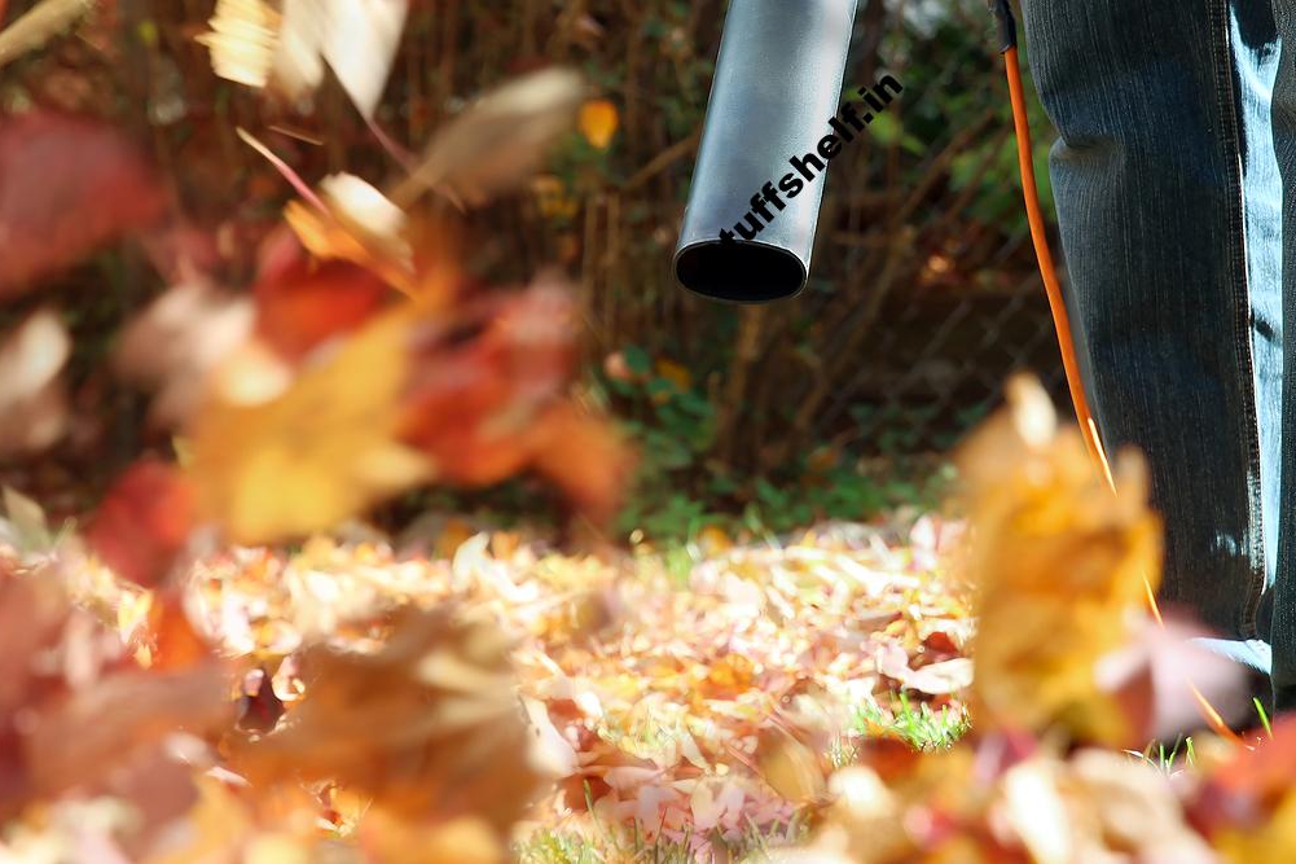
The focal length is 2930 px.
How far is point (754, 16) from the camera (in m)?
1.31
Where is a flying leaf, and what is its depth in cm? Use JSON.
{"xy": [1051, 570], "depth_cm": 91.7}
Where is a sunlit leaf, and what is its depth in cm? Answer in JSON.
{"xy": [416, 724], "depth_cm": 92.8}
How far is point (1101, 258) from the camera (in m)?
1.66
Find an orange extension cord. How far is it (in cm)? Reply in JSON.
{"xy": [1064, 330], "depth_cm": 166.0}
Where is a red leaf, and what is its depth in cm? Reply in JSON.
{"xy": [9, 220], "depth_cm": 108.1}
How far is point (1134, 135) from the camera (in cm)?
164.0
